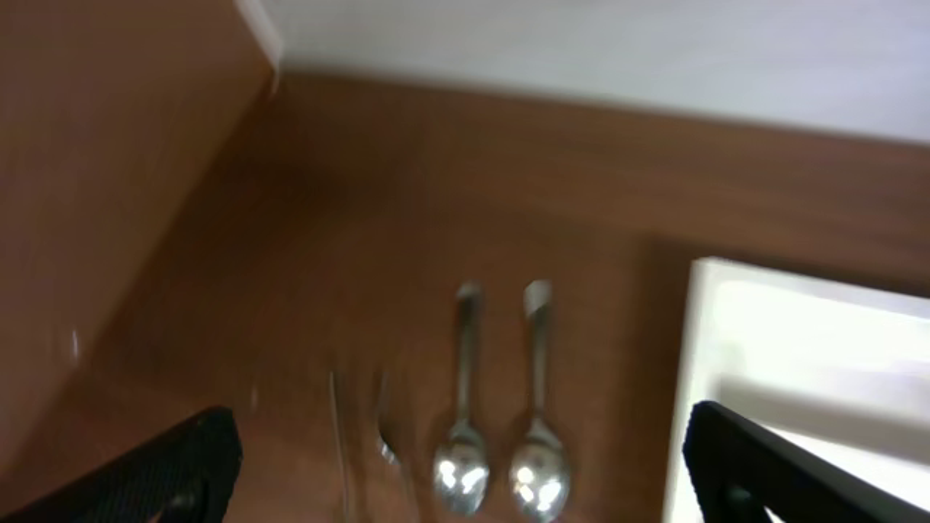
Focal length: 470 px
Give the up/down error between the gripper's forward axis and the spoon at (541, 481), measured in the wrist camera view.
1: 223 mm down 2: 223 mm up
1
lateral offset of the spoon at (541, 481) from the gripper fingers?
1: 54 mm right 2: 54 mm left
1
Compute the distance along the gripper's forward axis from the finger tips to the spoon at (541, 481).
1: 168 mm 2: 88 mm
1
